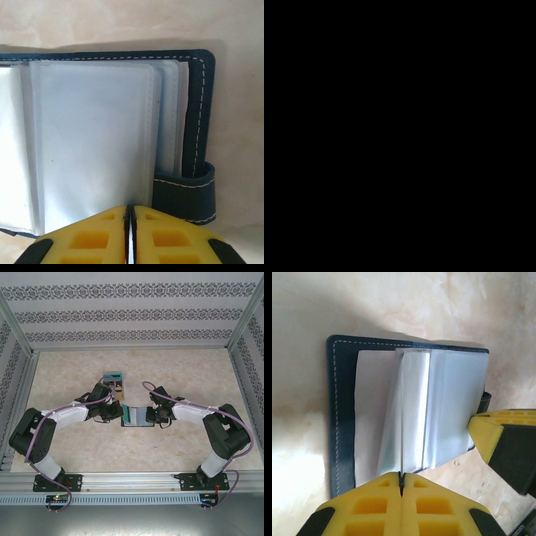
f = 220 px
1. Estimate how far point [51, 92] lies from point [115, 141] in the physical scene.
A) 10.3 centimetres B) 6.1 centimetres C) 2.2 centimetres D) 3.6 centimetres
D
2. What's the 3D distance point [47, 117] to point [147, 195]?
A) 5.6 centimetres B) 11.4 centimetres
A
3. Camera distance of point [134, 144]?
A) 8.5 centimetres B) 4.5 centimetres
A
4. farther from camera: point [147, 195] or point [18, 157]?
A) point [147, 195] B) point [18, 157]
B
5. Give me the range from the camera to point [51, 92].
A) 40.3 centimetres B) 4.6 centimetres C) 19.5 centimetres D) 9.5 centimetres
D
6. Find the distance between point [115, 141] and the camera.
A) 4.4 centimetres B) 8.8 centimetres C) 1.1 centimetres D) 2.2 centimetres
B
